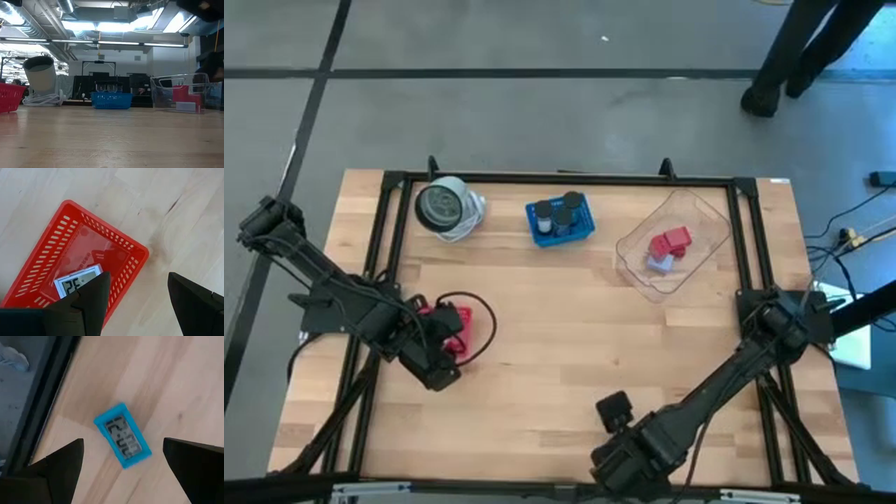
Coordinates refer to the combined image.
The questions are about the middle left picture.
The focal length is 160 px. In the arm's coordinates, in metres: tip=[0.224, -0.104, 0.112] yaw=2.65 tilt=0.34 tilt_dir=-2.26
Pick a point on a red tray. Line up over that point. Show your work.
Red tray: at (41, 264)
Going straight down, the gripper lands at: (126, 264)
Gap right in the image ≈ -0.110 m
Gap up in the image ≈ 0.001 m
Image right, in the arm's axes = (cos(yaw), sin(yaw)) = (cos(2.65), sin(2.65)) = (-0.882, 0.472)
Image up, in the arm's axes = (-sin(yaw), cos(yaw)) = (-0.472, -0.882)
Move = gap right × image right + gap up × image up = -0.110 × (-0.882, 0.472) + 0.001 × (-0.472, -0.882) = (0.097, -0.053) m
Goal = tip + move = (0.224, -0.104) + (0.097, -0.053) = (0.321, -0.157) m
Length of the move = √(0.097² + (-0.053)²) = 0.111 m
Lined up already (within 0.02 m)? 0.111 ≥ 0.02, so no
